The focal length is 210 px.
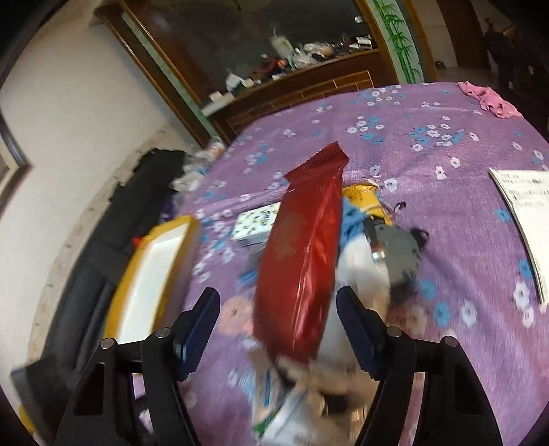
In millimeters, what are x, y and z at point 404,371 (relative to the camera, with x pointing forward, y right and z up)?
(52, 44, -47)

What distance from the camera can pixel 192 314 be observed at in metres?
0.088

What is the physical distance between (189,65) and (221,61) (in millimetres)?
316

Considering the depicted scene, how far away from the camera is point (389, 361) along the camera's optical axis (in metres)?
0.060

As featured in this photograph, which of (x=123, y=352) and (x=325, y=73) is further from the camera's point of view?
(x=325, y=73)

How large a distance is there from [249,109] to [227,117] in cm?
20.6

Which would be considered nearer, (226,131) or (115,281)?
(115,281)

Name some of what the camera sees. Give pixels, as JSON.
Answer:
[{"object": "yellow packet", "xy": [365, 198]}, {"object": "black sofa", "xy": [137, 192]}, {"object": "grey pouch", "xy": [397, 254]}, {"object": "pink cloth", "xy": [487, 99]}, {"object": "red pouch", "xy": [302, 260]}]

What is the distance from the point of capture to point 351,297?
9.9 centimetres

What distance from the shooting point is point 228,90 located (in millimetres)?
1362

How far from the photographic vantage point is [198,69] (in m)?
1.250

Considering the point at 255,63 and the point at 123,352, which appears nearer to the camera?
the point at 123,352

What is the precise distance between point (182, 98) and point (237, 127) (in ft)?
2.146

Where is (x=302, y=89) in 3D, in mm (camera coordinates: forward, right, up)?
(1252, 180, 1042)

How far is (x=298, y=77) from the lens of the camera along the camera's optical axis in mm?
1187

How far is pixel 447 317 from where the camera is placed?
6.64 inches

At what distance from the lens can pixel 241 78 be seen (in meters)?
1.270

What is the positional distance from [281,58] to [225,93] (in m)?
0.546
